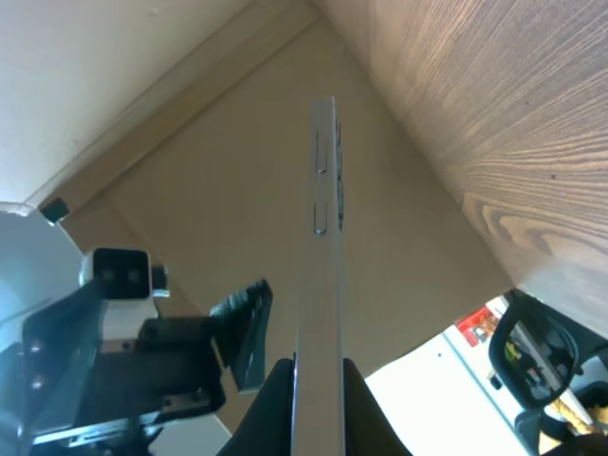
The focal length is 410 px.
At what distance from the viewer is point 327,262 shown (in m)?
0.088

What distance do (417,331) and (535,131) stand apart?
23.02 inches

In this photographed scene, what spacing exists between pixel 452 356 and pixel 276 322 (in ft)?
5.577

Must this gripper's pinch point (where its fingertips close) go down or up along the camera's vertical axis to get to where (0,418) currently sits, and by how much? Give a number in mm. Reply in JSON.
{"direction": "down", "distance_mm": 58}

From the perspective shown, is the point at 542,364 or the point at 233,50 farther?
the point at 542,364

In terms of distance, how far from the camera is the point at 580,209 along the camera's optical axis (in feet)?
1.170

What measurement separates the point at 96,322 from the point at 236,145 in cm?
69.3

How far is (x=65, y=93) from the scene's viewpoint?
71.8 cm

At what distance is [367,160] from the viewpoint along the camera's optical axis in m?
0.820

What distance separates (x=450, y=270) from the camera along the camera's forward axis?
82.0 cm

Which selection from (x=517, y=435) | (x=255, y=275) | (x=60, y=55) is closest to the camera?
(x=60, y=55)

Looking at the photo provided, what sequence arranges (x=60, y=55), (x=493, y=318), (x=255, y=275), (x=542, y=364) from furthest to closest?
(x=493, y=318), (x=542, y=364), (x=255, y=275), (x=60, y=55)

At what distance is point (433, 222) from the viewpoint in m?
0.814

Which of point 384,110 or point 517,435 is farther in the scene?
point 517,435

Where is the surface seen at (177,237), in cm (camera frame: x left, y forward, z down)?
(26.8, 88.6, 2.1)

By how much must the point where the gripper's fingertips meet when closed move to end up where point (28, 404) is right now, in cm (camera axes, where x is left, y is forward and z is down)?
(13.2, 10.0, 4.8)

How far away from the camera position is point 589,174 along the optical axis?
12.01 inches

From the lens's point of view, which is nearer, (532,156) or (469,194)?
(532,156)

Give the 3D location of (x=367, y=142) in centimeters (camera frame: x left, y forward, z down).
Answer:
(-12.9, 81.9, -17.1)

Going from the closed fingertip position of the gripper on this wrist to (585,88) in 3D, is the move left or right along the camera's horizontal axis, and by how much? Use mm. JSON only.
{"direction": "right", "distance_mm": 171}

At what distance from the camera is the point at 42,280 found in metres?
2.651

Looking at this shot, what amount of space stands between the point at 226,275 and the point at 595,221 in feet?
2.242

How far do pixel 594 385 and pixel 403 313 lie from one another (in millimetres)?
1675

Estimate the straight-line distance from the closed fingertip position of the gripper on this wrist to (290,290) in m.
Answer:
0.771

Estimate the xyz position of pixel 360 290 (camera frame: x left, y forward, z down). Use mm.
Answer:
(-117, 844, 129)

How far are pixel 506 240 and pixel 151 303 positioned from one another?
56.5 centimetres

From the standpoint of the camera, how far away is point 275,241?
85.5 centimetres
